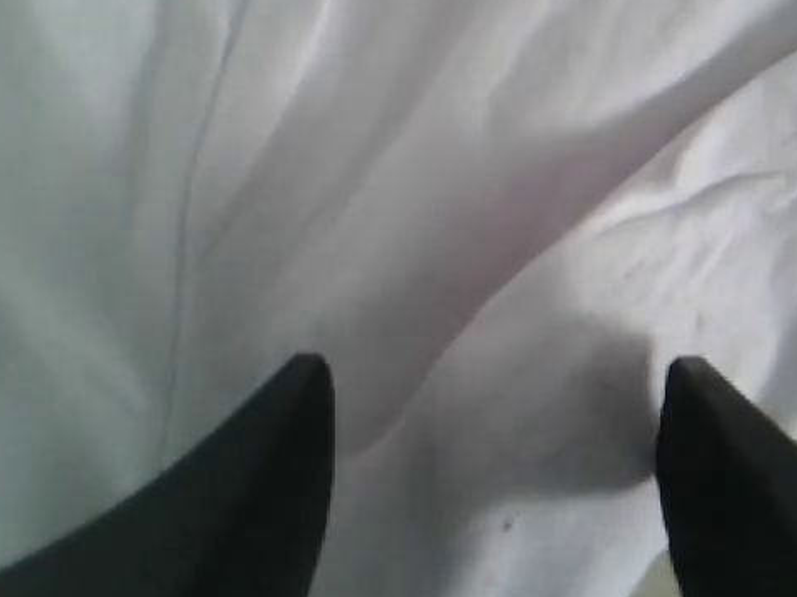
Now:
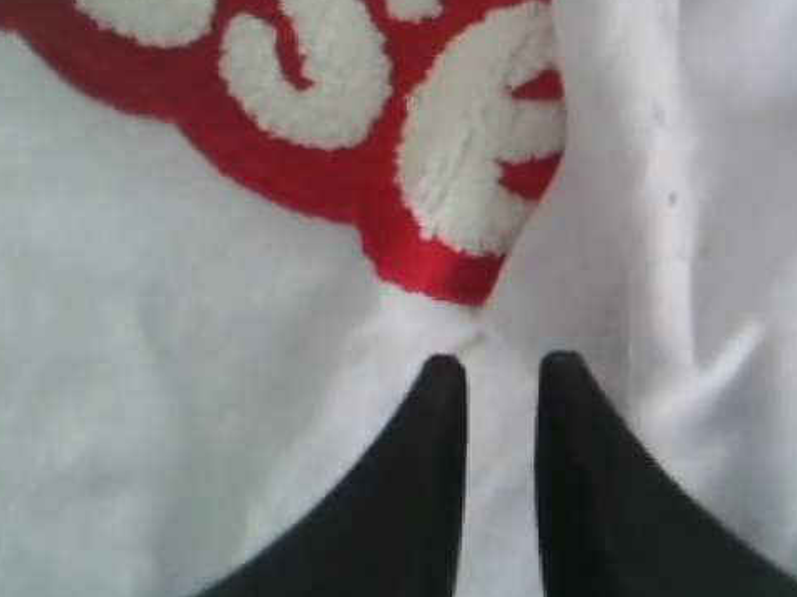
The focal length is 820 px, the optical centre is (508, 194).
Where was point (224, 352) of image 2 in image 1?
out of view
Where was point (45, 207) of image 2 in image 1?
out of view
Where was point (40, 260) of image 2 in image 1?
out of view
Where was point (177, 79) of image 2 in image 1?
out of view
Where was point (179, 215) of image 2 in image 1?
out of view
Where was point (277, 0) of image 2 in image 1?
out of view
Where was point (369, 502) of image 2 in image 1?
on the gripper
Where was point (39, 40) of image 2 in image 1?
out of view
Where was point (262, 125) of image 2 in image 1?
out of view
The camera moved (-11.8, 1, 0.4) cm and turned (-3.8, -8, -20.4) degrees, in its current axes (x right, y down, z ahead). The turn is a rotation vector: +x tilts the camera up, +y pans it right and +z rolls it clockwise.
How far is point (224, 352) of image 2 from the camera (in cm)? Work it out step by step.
Match in image 1: out of view, so can't triangulate
Depth ≈ 15.6 cm
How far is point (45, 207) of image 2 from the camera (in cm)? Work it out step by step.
Match in image 1: out of view, so can't triangulate
Depth ≈ 15.4 cm
